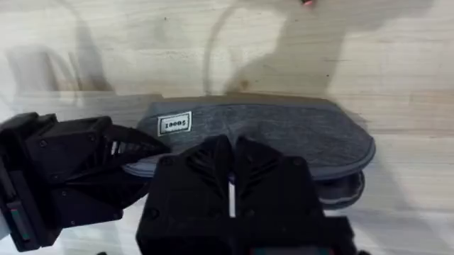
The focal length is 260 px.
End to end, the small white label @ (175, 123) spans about 4 centimeters.
